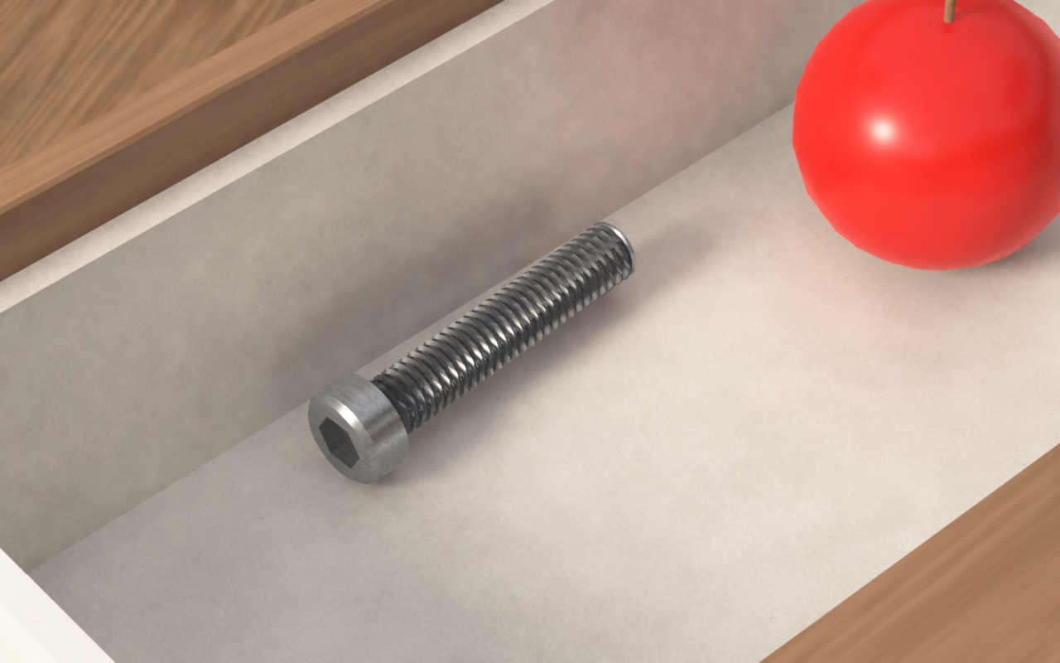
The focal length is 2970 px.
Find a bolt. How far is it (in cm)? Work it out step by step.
Pixel: (461, 355)
Endpoints: (323, 453), (625, 237)
Size in pixels = √((625 − 323)² + (453 − 237)²) = 371 px
True size ≈ 9.4 cm
Distance = focal length × true size / size in pixels = 2970 × 9.4 / 371 = 75.3 cm
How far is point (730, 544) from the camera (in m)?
0.681
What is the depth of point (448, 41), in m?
0.690
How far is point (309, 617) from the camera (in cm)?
66.9
